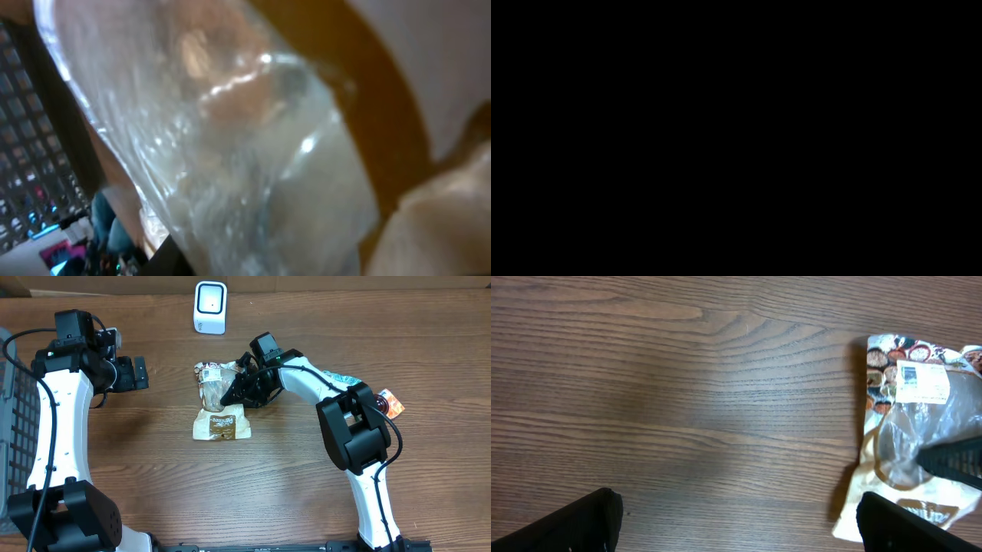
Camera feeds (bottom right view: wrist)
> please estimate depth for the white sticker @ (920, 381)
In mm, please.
253 millimeters
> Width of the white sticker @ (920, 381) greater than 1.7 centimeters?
yes
